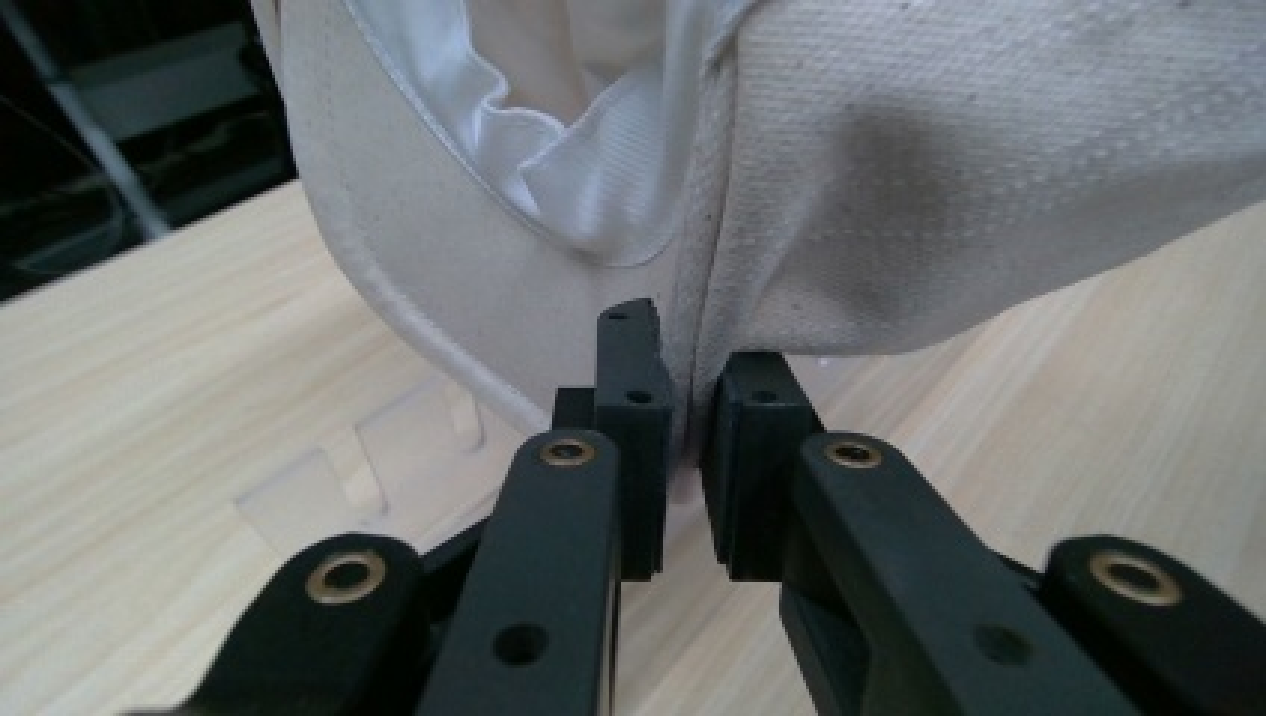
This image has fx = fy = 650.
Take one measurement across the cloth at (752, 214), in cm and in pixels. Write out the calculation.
Real size ≈ 17.5 cm
Endpoints: (317, 214), (1219, 214)
Size in pixels = 1219 - 317 = 902 px
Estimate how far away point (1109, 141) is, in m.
0.076
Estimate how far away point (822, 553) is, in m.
0.072
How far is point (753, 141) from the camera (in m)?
0.075
